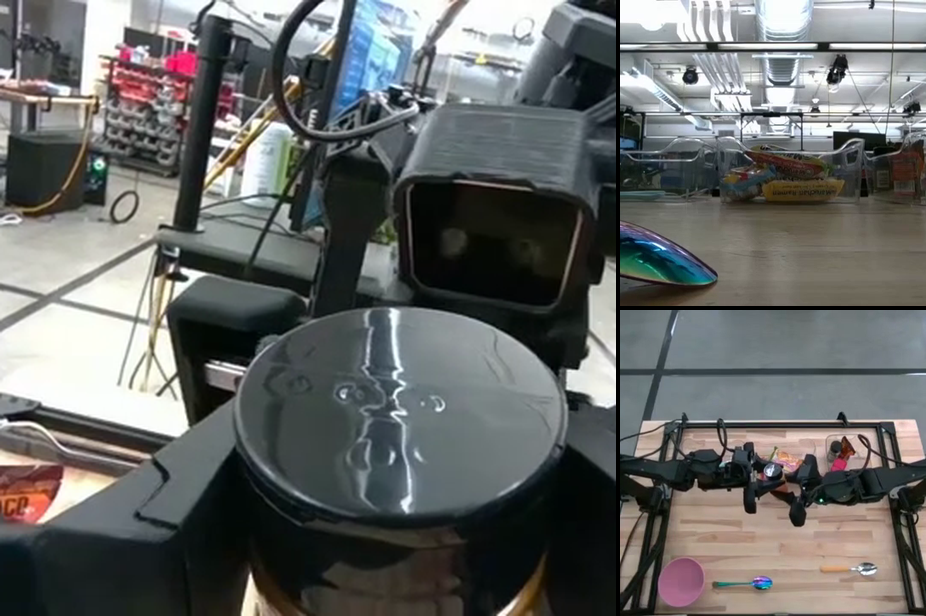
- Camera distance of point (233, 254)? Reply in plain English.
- 1070 millimetres, roughly.
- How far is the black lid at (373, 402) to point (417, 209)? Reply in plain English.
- Looks like 83 millimetres.
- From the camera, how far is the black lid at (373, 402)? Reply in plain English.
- Close to 76 millimetres.
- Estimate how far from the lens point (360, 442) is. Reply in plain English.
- I'd say 71 millimetres.
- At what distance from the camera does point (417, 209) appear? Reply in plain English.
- Maybe 147 millimetres.
